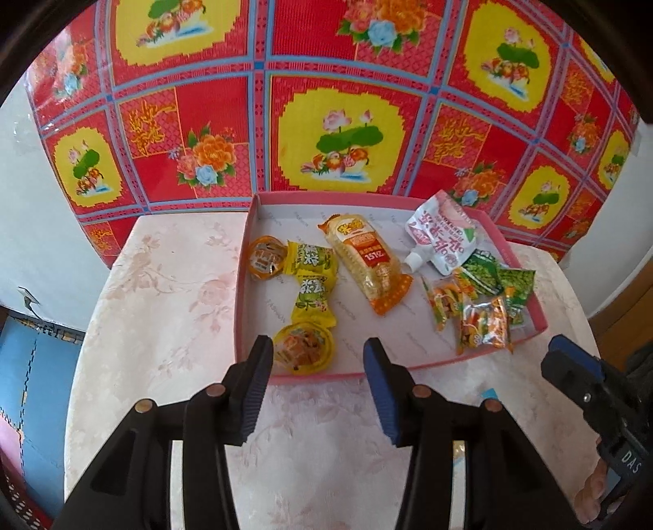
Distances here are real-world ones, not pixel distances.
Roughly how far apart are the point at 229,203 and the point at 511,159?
1.061 feet

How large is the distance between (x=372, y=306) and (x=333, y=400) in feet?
0.250

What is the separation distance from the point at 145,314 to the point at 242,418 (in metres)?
0.156

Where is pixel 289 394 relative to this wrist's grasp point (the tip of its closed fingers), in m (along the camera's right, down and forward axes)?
(-0.017, 0.042, 0.021)

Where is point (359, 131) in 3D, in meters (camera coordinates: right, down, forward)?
(0.038, -0.129, 0.191)

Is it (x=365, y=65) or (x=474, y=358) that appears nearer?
(x=365, y=65)

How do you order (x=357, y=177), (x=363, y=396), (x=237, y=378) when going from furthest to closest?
1. (x=357, y=177)
2. (x=363, y=396)
3. (x=237, y=378)

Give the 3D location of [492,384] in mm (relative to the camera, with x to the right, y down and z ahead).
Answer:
(151, 91, 161)

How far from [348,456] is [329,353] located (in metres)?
0.072

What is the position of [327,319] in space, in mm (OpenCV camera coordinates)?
(8, 29, 172)

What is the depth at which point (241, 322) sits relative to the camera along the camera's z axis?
0.156 m

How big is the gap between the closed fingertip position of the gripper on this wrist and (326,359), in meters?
0.027

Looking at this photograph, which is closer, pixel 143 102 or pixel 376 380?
pixel 376 380

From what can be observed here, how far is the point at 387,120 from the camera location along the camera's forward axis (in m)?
0.181

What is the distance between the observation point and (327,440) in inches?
5.28

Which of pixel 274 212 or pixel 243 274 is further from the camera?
pixel 274 212

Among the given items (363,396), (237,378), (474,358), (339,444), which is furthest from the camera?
(474,358)

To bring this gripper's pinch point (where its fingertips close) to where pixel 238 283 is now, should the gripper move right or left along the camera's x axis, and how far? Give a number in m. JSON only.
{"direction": "left", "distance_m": 0.051}

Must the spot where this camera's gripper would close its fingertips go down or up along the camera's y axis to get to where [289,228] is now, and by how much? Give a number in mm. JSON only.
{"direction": "up", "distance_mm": 84}

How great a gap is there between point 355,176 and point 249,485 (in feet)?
0.884

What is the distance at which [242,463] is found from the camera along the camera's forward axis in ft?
0.389

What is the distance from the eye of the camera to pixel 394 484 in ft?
0.380

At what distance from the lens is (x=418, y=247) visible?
220mm

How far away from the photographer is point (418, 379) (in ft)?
0.535

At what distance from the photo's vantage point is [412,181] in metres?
0.232

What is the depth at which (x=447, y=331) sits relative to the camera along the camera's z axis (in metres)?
0.189

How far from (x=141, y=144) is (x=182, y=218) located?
9.7 cm
